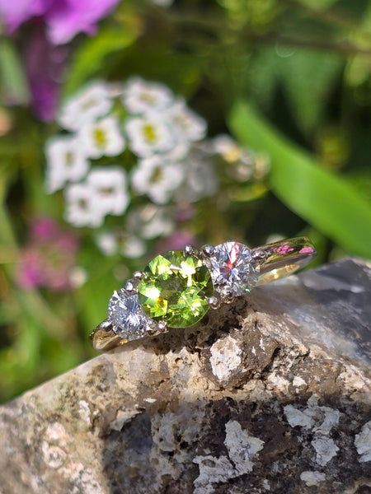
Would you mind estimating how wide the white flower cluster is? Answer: 0.9 inches wide.
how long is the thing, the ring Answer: 0.7 inches, roughly.
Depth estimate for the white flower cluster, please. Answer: Roughly 3.7 inches from the viewpoint.
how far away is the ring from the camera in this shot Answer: 2.5 inches.
